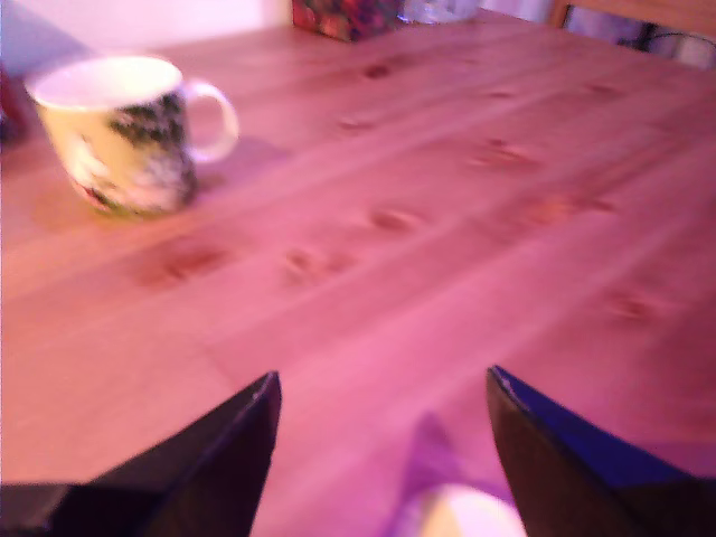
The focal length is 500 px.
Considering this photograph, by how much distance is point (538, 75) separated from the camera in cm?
55.2

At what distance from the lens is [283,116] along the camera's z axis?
18.16 inches

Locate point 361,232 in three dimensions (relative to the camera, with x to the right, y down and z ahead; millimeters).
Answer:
(0, -26, 325)

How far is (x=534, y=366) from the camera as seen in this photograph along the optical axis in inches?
9.58

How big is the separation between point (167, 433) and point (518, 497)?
0.518ft

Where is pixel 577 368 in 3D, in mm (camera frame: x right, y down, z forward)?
(103, 46, 242)

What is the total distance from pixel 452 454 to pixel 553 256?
6.05 inches

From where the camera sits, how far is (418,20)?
700 millimetres

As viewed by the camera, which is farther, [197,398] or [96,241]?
[96,241]

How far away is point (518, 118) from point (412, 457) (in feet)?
1.18

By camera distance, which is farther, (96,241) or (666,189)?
(666,189)

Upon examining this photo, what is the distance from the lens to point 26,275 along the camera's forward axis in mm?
288

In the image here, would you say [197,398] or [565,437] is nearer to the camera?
[565,437]

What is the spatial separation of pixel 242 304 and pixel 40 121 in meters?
0.32

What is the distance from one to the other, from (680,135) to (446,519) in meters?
0.43

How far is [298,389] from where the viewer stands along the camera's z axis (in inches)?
9.07

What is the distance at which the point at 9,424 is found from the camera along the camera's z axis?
21.5 centimetres

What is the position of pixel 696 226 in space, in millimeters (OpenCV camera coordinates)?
(220, -31, 334)

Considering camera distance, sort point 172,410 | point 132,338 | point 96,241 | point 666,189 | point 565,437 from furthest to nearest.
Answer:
point 666,189 > point 96,241 > point 132,338 > point 172,410 > point 565,437

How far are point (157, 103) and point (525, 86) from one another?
385mm

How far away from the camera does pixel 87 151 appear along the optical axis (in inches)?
11.29

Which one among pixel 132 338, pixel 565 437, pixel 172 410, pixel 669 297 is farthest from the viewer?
pixel 669 297

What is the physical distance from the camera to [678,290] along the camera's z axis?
28.6 centimetres
